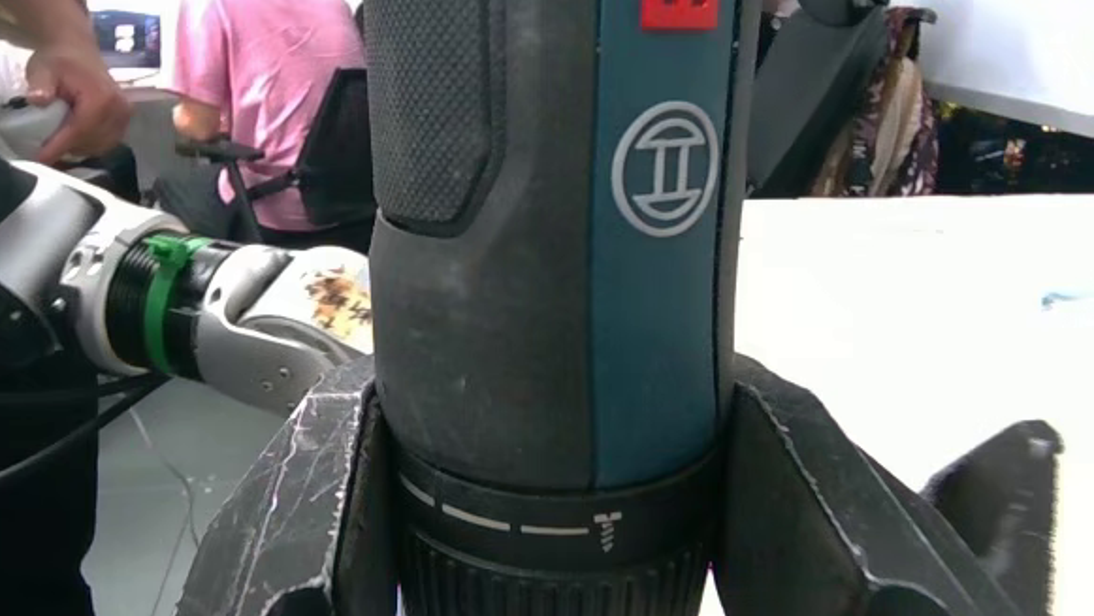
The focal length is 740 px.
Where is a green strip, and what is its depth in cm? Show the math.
Position in the image: (176, 251)
Opposite edges: (147, 353), (179, 236)
Span in the image = √((179 - 147)² + (353 - 236)²) = 121 px
Actual span ≈ 4.3 cm
Distance = focal length · actual span / span in the image = 740 · 4.3 / 121 = 26.3 cm
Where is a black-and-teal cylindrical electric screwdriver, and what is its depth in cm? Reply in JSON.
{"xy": [563, 16], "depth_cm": 5.8}
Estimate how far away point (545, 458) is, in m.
0.068
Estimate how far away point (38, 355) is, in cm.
26.5
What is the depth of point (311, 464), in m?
0.067
